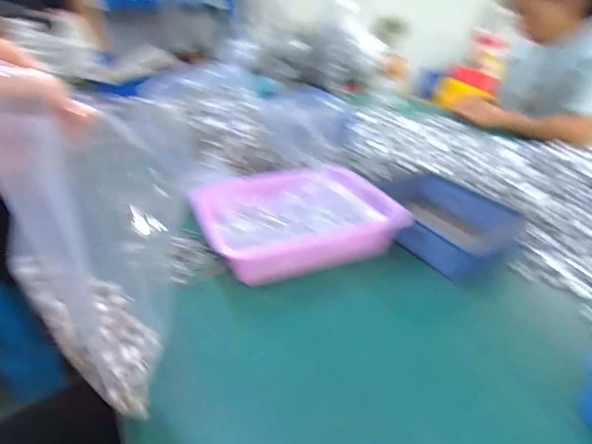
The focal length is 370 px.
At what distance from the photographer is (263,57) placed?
1648mm

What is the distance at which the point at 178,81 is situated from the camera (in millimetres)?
773

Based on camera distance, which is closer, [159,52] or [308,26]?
[159,52]

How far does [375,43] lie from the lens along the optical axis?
157.3 cm

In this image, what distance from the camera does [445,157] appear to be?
88.1 centimetres

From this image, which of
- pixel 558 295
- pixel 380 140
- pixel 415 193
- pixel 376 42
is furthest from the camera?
pixel 376 42

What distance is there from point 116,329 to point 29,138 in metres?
0.307

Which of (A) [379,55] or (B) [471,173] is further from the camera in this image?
(A) [379,55]

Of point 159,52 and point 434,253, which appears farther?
point 159,52

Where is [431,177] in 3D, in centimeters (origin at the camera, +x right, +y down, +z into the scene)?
(26.6, -8.7, 73.0)

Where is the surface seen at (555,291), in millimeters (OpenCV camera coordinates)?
(385, 104, 551)

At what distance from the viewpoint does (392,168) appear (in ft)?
2.974

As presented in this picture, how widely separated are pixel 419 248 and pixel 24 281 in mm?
499

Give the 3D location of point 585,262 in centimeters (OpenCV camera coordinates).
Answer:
(46.6, 6.5, 59.8)

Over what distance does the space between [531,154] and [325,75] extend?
2.732ft

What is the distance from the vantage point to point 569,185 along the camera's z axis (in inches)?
27.06

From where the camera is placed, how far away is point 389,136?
1072 millimetres

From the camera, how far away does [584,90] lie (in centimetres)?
101.4

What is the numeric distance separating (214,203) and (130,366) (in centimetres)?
34.2

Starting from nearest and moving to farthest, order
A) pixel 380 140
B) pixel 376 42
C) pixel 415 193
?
pixel 415 193 < pixel 380 140 < pixel 376 42

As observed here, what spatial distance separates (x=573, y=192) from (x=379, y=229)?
0.409 m

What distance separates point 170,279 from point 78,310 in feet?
0.703

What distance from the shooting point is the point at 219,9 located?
2095 mm
